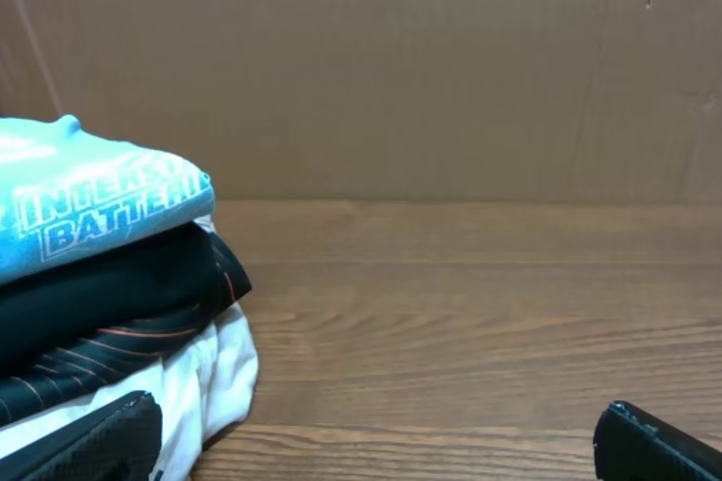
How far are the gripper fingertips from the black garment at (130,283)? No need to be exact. 21 centimeters
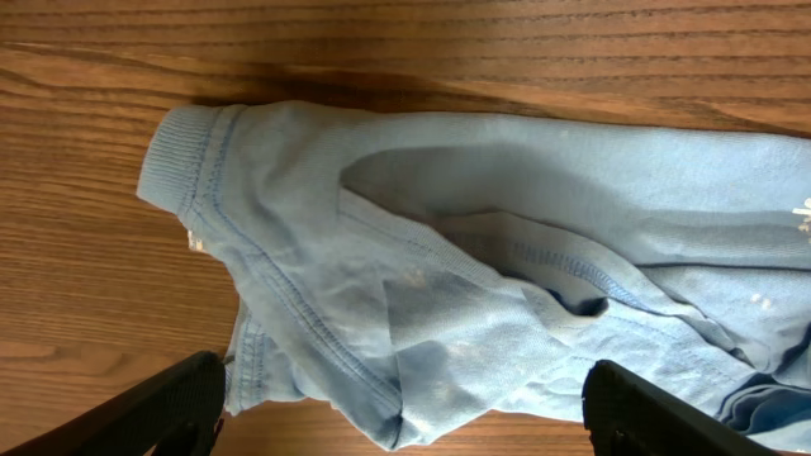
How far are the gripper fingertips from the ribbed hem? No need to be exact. 11 centimeters
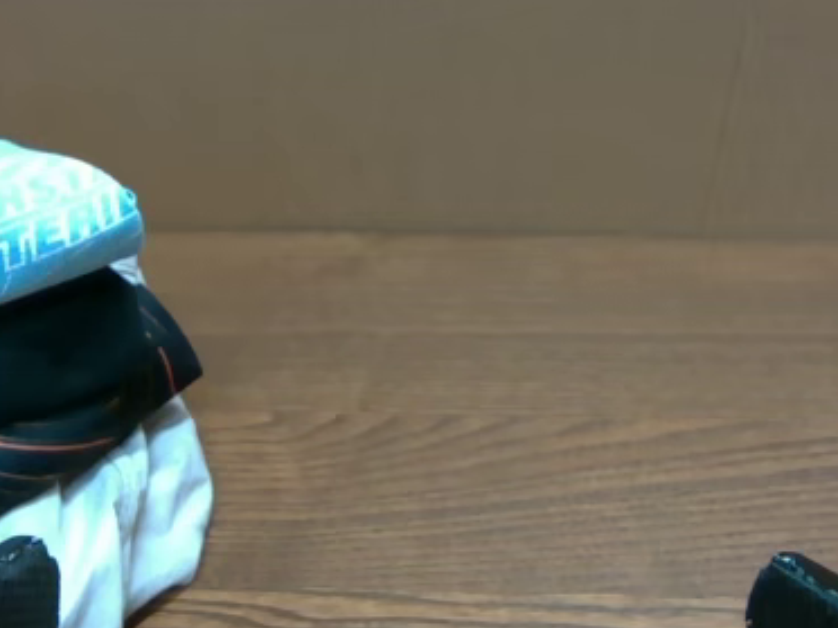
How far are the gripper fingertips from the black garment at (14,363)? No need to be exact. 21 centimeters
